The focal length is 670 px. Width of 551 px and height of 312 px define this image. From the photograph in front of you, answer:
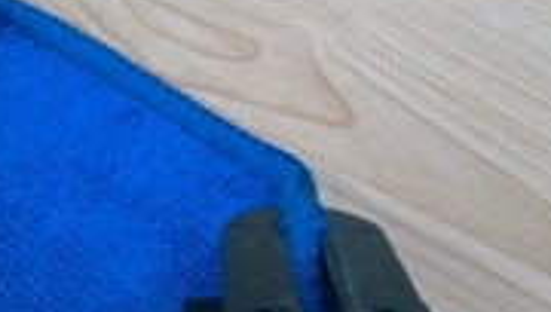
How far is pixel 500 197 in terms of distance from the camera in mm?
122

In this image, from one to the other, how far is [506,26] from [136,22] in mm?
78

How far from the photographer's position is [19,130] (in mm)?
116

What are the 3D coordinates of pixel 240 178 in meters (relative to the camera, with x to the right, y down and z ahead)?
(-0.006, 0.004, 0.109)

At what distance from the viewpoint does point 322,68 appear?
0.456 ft

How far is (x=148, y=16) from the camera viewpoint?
148mm

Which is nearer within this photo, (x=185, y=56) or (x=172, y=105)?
(x=172, y=105)

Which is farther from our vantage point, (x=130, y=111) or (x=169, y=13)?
(x=169, y=13)

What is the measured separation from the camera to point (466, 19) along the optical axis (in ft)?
0.475

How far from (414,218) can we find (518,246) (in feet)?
0.060

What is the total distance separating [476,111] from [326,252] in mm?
55

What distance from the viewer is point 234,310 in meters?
0.075

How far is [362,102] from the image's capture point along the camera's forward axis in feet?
0.441

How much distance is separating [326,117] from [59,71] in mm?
52

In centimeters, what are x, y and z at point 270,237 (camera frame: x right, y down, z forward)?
(-0.1, 1.1, 9.2)

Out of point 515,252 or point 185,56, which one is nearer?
point 515,252

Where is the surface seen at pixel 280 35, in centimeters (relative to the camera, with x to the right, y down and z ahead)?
(0.1, -2.5, 14.4)

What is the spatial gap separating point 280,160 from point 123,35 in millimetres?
58

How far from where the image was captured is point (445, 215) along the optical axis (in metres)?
0.121

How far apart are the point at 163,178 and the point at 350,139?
4.0 cm

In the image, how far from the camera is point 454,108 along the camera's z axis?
0.436 feet
